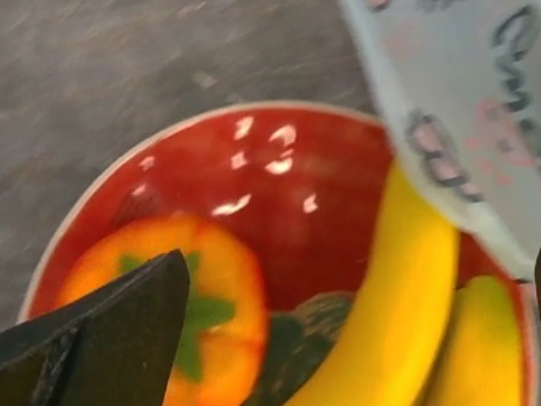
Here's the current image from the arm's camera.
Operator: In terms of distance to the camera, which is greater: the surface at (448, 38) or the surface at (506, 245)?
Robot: surface at (448, 38)
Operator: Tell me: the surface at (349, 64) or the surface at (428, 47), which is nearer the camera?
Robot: surface at (428, 47)
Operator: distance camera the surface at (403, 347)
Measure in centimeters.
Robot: 20.8
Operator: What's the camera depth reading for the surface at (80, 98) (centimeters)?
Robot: 29.2
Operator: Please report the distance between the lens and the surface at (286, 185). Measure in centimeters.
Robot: 28.2
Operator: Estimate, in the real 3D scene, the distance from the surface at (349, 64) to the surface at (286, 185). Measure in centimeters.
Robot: 7.7
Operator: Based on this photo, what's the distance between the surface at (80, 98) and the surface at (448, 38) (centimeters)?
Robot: 16.8
